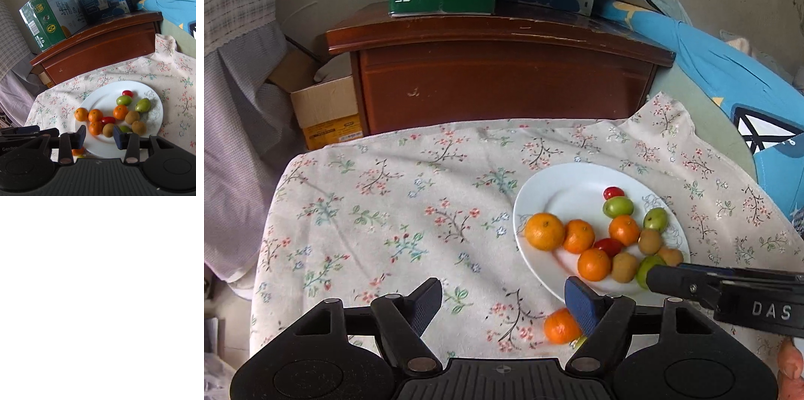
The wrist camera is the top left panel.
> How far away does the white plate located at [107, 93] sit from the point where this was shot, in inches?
11.9 inches
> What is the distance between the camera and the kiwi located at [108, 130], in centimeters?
20.4 centimeters
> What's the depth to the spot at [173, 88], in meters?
0.236 meters
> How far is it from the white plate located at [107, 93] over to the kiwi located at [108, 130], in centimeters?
12.3 centimeters
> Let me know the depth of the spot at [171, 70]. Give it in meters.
0.279 meters
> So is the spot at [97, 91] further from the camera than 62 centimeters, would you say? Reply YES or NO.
NO
